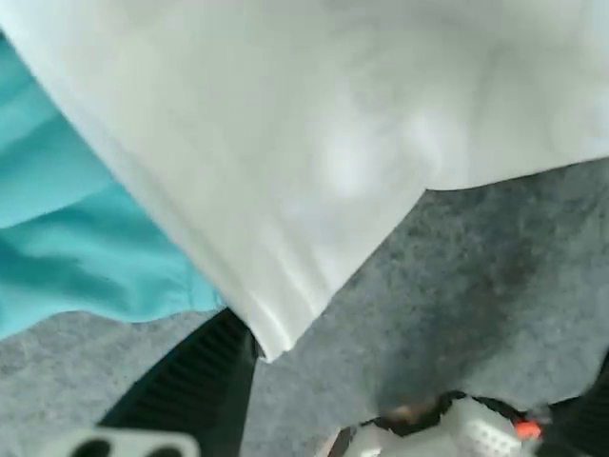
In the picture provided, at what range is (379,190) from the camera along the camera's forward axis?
0.446 feet

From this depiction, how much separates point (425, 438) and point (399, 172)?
0.591ft

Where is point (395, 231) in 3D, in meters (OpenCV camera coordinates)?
(0.035, 0.001, 0.164)

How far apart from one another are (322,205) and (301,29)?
5.0 centimetres

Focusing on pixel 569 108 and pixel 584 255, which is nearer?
pixel 569 108

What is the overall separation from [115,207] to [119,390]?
0.379 feet

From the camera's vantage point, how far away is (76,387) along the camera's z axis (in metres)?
0.195

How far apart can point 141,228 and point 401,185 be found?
3.18 inches

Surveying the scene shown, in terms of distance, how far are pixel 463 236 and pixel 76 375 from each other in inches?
6.91

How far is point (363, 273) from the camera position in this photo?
0.175 meters

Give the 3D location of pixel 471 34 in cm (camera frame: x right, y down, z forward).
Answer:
(4.7, -5.4, 12.1)

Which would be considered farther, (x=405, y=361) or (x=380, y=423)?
(x=380, y=423)

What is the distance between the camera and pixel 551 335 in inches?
8.63

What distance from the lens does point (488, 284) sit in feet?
0.620

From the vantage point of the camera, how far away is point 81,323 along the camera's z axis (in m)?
0.172

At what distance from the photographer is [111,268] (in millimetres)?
128

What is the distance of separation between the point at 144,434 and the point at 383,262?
11.7 cm

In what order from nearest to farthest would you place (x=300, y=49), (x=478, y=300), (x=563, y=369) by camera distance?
(x=300, y=49)
(x=478, y=300)
(x=563, y=369)

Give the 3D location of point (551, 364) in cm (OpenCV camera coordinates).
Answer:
(13.5, 7.3, 23.5)

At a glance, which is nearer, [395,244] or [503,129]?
[503,129]

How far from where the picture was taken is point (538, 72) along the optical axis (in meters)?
0.127

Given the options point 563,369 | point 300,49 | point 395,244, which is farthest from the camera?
point 563,369

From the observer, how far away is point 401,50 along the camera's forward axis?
12.0cm
